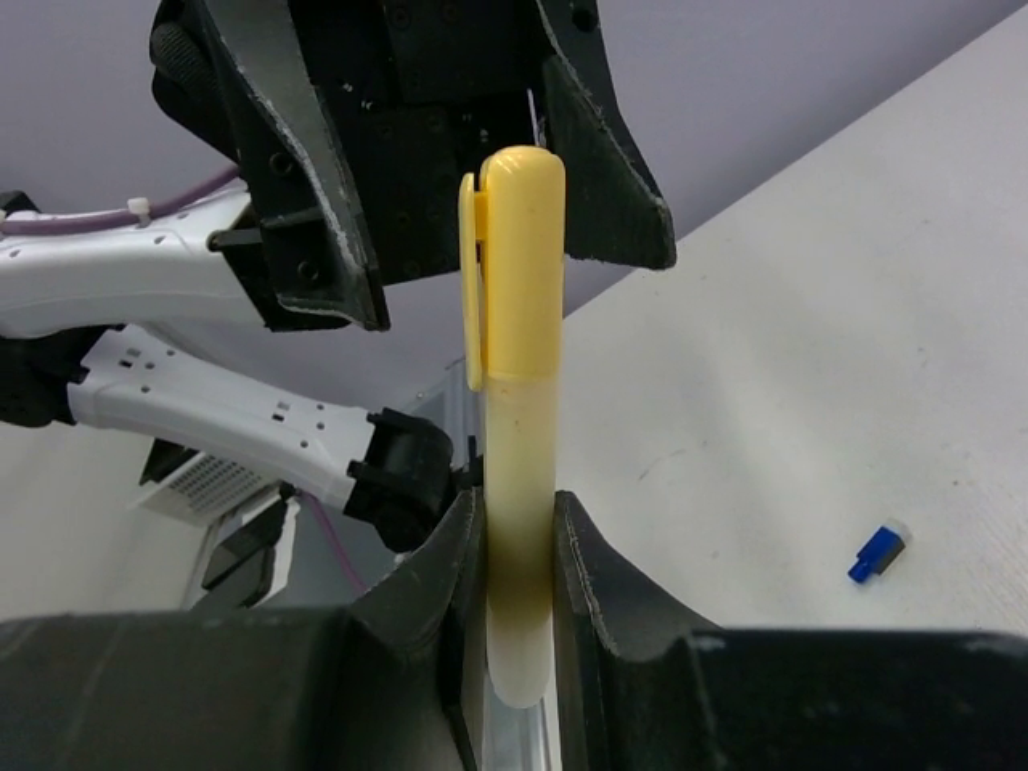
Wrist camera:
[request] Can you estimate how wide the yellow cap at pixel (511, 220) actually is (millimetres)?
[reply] Approximately 18mm
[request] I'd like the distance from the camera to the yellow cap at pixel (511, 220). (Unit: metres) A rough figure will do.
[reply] Approximately 0.11m
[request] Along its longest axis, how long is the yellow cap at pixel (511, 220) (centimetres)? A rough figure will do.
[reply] Approximately 4cm
